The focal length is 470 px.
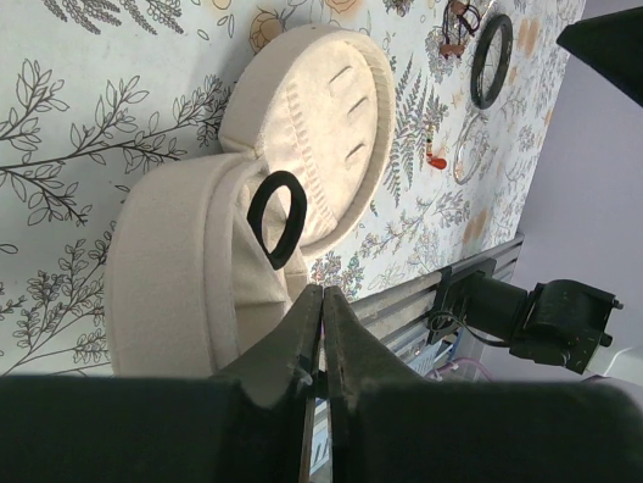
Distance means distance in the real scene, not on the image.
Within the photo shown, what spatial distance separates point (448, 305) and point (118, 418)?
1.619ft

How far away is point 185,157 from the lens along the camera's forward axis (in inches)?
6.72

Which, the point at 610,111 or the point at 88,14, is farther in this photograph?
the point at 610,111

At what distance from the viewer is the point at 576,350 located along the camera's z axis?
46.4 centimetres

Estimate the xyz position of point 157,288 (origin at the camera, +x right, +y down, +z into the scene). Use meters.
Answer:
(-0.041, 0.012, 0.118)

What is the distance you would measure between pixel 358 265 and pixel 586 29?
8.28 inches

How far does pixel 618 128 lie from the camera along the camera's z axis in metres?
0.71

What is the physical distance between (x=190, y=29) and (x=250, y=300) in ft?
0.30

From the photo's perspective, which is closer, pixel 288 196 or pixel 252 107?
pixel 252 107

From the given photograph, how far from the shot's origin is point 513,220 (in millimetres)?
702

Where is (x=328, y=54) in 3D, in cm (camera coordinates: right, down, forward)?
(0.3, -7.5, 18.8)

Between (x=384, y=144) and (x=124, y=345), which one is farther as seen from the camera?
(x=384, y=144)

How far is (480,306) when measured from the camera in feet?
1.72

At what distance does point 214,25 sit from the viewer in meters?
0.16

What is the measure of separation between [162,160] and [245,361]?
3.93 inches

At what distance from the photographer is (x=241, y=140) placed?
0.549ft

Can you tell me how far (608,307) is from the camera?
0.47m

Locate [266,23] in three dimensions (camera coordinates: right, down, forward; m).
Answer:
(-0.021, -0.084, 0.182)

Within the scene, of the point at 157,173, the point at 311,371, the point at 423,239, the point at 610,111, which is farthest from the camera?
the point at 610,111

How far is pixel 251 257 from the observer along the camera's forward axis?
0.14m

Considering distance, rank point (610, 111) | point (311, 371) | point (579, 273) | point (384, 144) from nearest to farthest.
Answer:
point (311, 371), point (384, 144), point (610, 111), point (579, 273)

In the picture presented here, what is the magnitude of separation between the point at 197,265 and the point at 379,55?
0.14 meters
